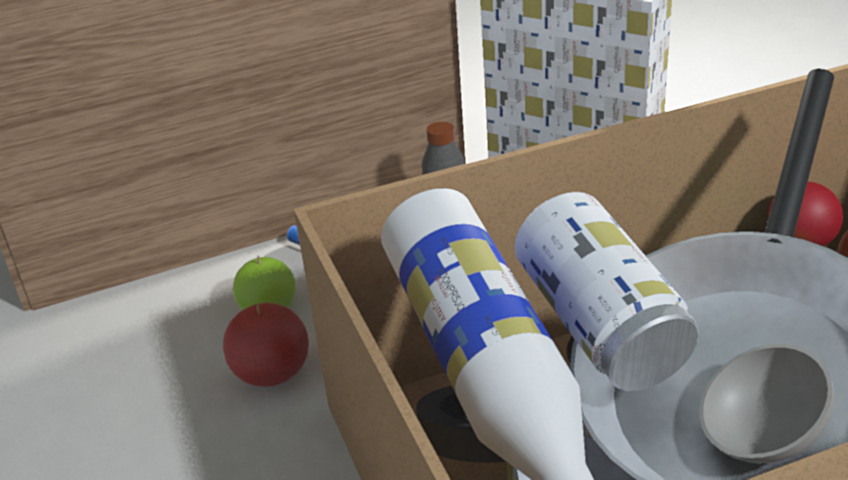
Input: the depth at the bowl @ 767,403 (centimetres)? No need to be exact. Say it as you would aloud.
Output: seventy-four centimetres
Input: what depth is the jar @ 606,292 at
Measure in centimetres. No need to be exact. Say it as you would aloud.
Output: seventy-one centimetres
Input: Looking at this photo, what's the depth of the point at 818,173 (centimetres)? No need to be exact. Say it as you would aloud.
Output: one hundred three centimetres
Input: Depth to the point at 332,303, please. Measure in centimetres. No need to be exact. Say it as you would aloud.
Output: seventy-eight centimetres
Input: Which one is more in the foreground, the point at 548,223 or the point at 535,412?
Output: the point at 535,412
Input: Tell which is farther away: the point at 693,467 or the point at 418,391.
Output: the point at 418,391
